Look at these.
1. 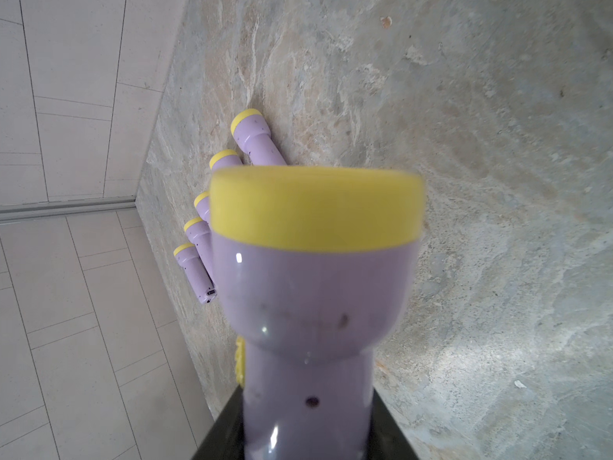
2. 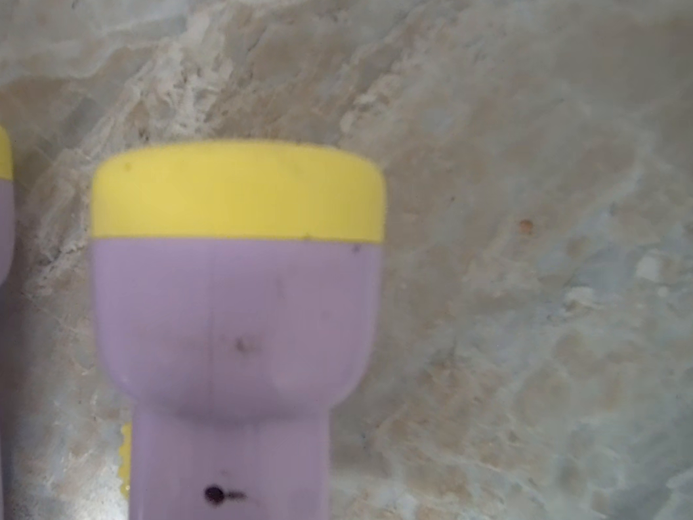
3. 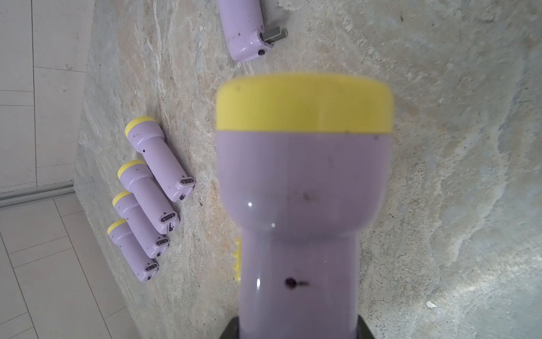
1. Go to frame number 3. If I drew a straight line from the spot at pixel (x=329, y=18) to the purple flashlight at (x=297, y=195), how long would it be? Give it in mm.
196
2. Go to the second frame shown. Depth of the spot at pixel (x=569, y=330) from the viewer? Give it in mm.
136
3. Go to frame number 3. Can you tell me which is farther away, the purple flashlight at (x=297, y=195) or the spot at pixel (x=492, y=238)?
spot at pixel (x=492, y=238)
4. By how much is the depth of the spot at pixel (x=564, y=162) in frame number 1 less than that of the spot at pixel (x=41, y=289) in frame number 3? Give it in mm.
536
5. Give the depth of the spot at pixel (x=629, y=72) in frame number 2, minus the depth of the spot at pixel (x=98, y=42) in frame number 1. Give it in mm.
-295
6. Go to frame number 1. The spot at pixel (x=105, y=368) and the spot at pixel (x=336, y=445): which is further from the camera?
spot at pixel (x=105, y=368)
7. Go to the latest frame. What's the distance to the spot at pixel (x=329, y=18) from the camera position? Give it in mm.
210
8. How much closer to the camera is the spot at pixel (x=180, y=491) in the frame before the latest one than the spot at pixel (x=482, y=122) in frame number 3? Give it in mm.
96
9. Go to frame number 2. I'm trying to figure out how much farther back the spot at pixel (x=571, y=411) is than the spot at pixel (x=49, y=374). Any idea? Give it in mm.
33
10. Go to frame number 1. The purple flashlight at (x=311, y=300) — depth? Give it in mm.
53
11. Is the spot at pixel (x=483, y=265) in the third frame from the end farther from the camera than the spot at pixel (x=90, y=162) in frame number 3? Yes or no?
No
